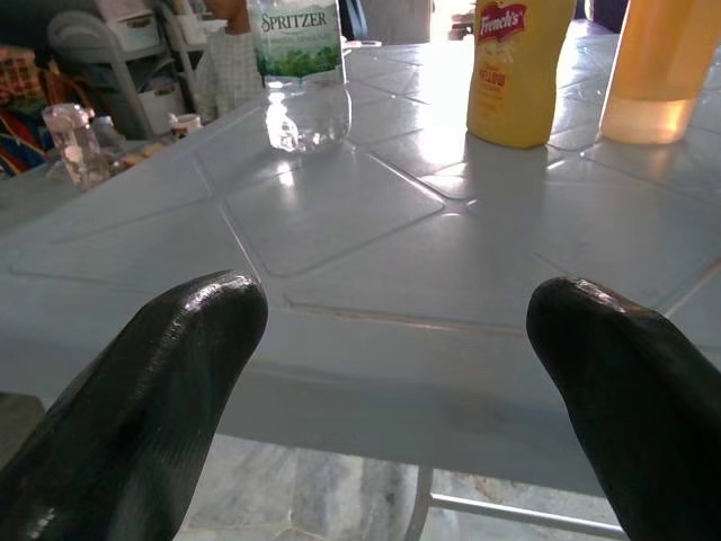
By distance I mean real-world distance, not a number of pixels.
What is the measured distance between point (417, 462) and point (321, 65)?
0.252m

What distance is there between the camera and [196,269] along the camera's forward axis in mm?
204

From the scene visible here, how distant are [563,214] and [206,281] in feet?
0.641

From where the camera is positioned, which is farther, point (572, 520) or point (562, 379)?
point (572, 520)

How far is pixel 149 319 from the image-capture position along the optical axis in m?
0.071

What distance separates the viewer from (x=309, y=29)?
0.289m

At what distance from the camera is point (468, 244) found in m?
0.209

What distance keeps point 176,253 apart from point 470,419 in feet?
0.505

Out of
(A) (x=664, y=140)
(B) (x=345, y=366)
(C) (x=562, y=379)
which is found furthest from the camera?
(A) (x=664, y=140)

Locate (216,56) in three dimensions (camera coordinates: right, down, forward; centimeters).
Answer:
(-40.3, -58.7, 126.1)

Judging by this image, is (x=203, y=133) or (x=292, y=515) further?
(x=292, y=515)

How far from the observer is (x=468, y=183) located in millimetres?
267

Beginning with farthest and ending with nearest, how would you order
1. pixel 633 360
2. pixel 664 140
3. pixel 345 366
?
1. pixel 664 140
2. pixel 345 366
3. pixel 633 360

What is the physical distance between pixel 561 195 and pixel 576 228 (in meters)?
0.037

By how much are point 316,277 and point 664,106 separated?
0.256 m

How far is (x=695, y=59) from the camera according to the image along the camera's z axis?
274 millimetres

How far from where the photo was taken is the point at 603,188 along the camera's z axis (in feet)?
0.829

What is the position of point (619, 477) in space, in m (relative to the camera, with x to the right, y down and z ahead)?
(0.041, 0.033, 0.073)

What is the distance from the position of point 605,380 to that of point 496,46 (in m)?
0.271

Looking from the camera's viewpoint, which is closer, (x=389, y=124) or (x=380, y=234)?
(x=380, y=234)

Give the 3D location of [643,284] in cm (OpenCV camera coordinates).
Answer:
(10.9, 0.6, 17.7)

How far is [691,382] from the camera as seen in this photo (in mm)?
61

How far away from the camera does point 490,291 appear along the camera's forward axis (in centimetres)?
17.9
